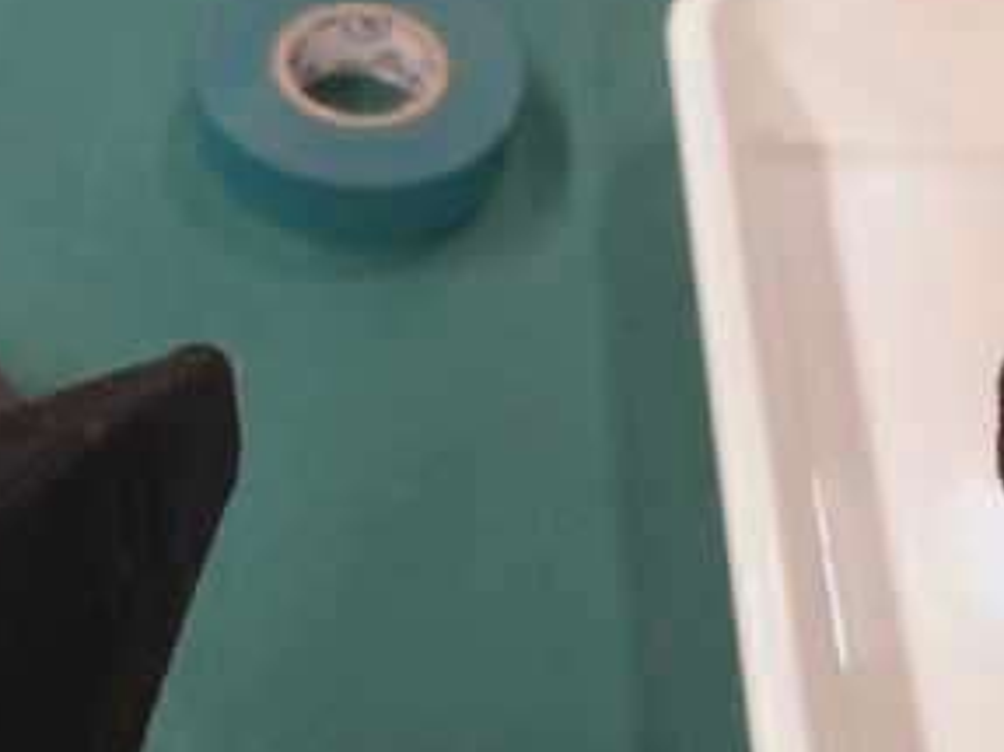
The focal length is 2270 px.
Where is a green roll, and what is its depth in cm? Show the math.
Position in the image: (358, 82)
Edges: (198, 66), (508, 135)
Apparent size = √((508 − 198)² + (135 − 66)²) = 318 px
True size ≈ 6.5 cm
Distance from the camera = focal length × true size ÷ apparent size = 2270 × 6.5 ÷ 318 = 46.4 cm
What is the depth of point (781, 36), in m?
0.49
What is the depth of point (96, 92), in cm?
48.2
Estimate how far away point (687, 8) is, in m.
0.47
